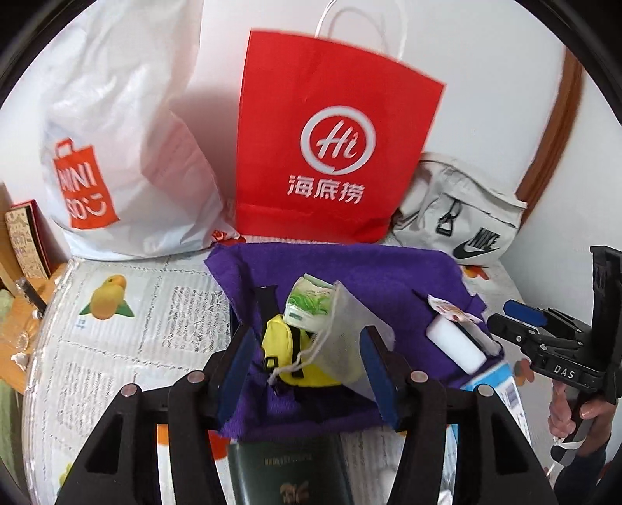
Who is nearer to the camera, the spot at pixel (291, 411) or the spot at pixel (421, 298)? the spot at pixel (291, 411)
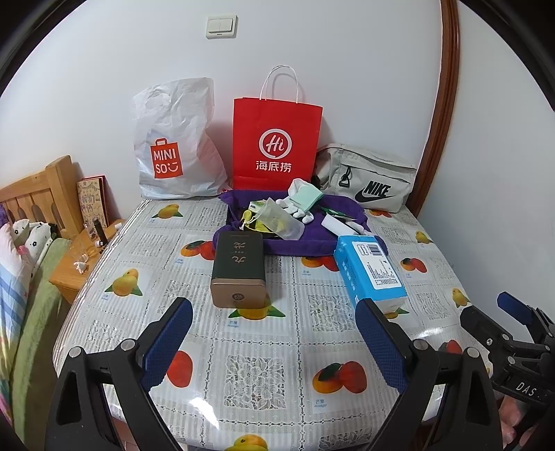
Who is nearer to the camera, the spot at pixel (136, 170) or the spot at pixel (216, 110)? the spot at pixel (216, 110)
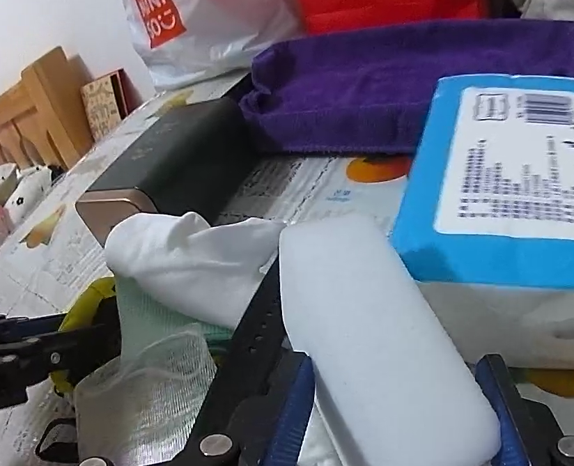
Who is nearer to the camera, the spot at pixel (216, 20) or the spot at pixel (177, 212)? the spot at pixel (177, 212)
